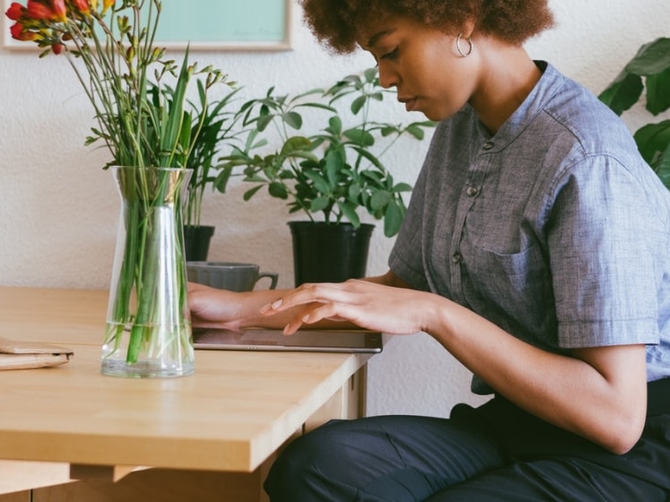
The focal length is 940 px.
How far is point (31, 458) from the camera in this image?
2.30ft

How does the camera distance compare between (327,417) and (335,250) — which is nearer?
(327,417)

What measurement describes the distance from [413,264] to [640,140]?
1.71 ft

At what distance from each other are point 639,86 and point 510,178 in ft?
2.04

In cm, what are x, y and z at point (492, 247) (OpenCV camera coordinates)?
(21, 0, 123)

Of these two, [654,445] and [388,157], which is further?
[388,157]

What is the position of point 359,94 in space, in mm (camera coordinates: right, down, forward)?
(50, -322, 1940)

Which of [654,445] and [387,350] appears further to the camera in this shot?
[387,350]

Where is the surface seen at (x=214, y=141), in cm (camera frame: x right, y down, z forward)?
(-21, -19, 165)

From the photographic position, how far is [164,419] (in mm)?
756

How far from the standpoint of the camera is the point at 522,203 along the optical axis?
3.94 feet

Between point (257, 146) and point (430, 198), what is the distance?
488mm

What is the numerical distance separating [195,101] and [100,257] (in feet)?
1.33

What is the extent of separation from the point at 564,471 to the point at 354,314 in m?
0.30

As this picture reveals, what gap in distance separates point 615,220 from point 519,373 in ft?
0.67

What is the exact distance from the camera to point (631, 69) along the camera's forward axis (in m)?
1.67

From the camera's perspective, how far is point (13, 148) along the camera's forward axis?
6.86ft

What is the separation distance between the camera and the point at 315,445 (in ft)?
3.59

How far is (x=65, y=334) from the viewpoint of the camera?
4.19 feet

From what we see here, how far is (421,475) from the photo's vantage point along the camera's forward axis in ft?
3.69

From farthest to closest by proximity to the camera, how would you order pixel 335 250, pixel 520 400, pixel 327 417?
pixel 335 250
pixel 327 417
pixel 520 400

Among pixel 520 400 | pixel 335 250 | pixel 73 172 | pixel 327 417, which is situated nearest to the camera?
pixel 520 400

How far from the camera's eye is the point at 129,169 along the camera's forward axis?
939 millimetres
